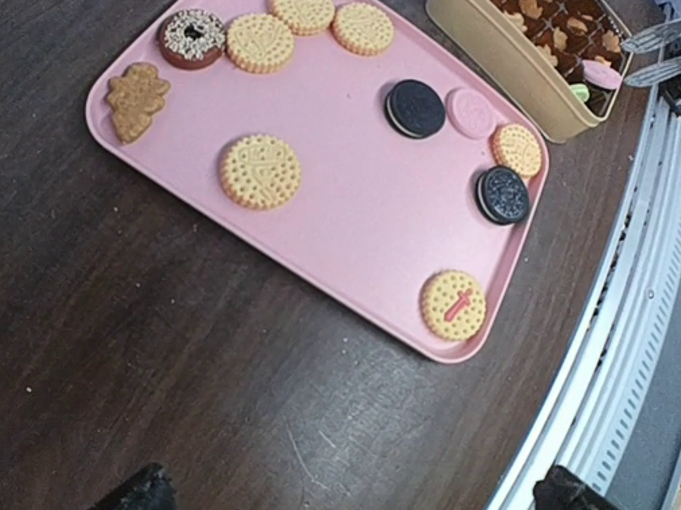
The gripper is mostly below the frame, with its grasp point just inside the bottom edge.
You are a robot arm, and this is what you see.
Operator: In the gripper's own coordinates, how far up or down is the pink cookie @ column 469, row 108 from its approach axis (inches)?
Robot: 2.3 inches up
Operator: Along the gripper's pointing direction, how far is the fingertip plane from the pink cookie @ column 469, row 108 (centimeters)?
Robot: About 29.8 centimeters
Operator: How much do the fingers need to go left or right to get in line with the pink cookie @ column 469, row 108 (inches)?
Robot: 3.5 inches right
